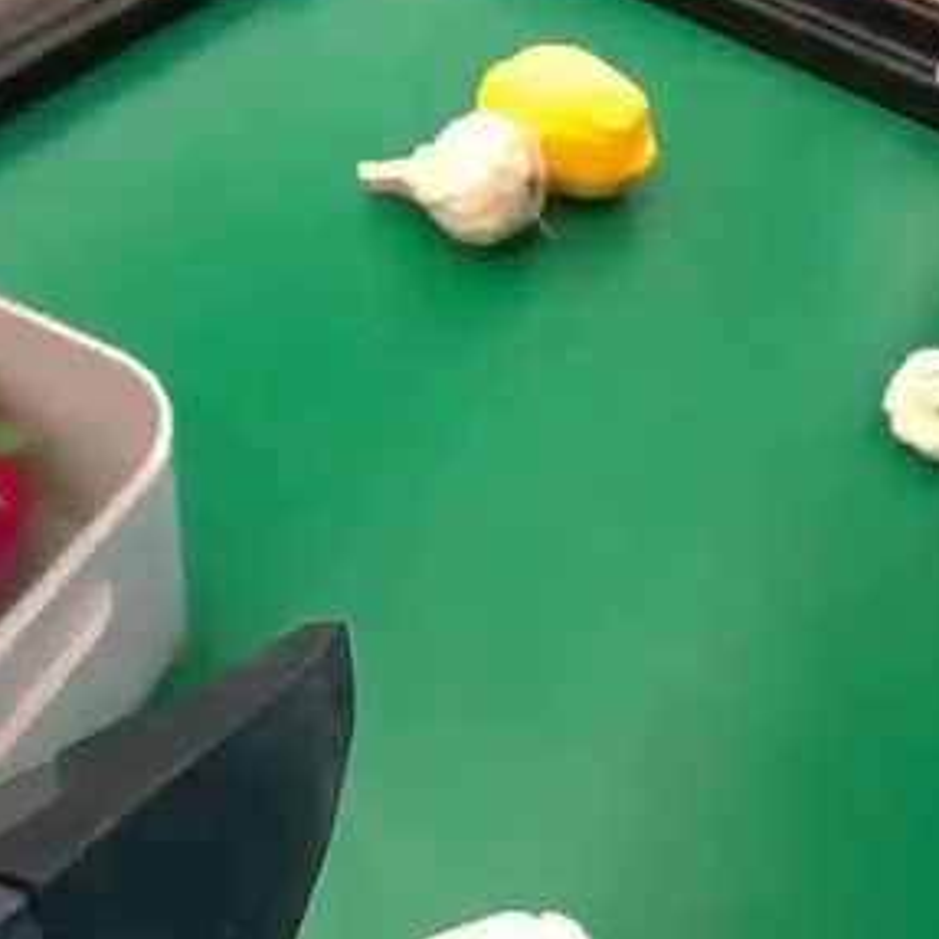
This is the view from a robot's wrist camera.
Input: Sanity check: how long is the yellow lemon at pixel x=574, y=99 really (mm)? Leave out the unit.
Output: 61
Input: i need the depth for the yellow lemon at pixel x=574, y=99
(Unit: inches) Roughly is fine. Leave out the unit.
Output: 15
